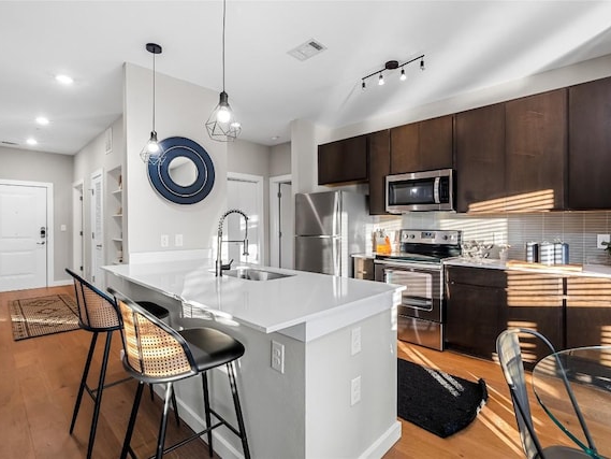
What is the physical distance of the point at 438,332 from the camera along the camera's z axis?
3300mm

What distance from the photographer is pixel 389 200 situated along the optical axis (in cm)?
391

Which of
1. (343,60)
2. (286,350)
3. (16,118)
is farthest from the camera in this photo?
(16,118)

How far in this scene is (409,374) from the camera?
9.06ft

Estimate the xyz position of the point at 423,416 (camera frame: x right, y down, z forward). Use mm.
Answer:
(733, 1161, 2151)

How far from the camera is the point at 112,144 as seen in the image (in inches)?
179

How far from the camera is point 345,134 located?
4856 millimetres

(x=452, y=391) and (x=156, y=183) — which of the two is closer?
(x=452, y=391)

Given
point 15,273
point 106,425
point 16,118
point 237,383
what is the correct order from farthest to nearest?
point 15,273, point 16,118, point 106,425, point 237,383

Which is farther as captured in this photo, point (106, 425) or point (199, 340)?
point (106, 425)

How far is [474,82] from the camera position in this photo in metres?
3.36

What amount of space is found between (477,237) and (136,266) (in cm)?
324

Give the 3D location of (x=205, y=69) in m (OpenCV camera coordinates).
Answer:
(-0.90, -1.44, 3.09)

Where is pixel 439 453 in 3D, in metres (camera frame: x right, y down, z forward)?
(0.71, 1.18, 1.83)

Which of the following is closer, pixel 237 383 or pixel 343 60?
pixel 237 383

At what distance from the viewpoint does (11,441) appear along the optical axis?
191 centimetres

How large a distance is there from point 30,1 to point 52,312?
3942mm

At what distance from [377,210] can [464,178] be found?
102 cm

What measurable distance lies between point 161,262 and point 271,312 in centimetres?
194

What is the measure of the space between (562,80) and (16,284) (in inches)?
330

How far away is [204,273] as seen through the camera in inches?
86.8

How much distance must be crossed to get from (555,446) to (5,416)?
2.95 meters

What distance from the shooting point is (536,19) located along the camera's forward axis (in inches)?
91.8
